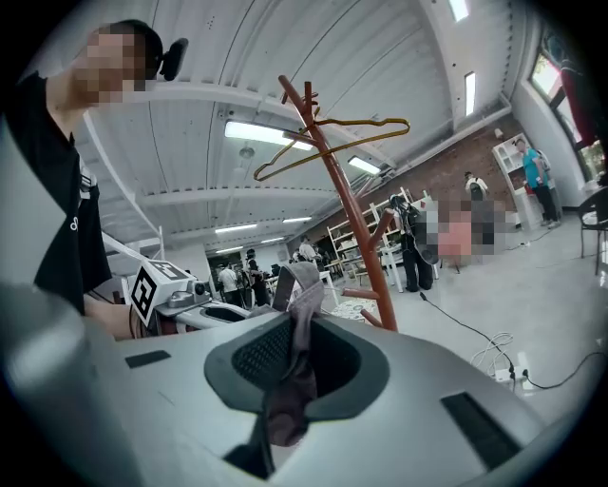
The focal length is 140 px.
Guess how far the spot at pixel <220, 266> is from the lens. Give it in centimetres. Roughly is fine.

493cm.

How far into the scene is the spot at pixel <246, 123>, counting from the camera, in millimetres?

1255mm.

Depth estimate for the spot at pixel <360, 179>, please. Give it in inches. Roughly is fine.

162in.

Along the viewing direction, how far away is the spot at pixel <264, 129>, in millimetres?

1439mm.

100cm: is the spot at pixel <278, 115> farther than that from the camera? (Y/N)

Y.

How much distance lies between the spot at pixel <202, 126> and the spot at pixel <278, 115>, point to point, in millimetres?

995mm.

